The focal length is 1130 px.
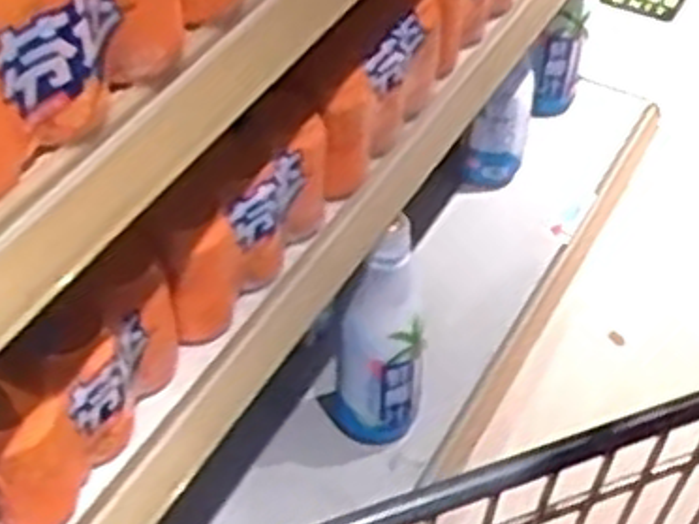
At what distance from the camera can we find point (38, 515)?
0.720 m

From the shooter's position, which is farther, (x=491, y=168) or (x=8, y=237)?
(x=491, y=168)

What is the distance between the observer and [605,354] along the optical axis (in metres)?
1.575

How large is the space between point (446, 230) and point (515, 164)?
0.442 ft

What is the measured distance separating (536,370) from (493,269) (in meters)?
0.143

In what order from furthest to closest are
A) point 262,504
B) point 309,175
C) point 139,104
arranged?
1. point 262,504
2. point 309,175
3. point 139,104

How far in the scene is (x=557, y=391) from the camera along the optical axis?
151.2cm

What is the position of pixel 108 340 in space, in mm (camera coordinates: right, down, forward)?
(-157, 51, 730)

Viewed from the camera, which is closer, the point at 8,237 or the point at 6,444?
the point at 8,237

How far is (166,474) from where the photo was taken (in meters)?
0.800

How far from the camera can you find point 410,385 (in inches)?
46.35

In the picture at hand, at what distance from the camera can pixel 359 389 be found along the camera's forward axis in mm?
1161

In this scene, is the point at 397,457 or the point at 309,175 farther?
the point at 397,457

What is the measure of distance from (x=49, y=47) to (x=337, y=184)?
0.435 metres

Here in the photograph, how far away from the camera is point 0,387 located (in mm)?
688

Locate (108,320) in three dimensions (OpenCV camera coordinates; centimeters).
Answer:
(-16.0, 3.9, 74.7)

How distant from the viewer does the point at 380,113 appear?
1014mm

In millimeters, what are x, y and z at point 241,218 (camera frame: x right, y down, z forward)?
(-79, -32, 832)

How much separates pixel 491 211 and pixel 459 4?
48.8 centimetres

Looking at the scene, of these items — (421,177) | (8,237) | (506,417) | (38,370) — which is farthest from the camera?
(506,417)

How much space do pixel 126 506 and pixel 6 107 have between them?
0.329 m

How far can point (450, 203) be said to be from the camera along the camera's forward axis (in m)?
1.505

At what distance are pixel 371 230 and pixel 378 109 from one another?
107 millimetres
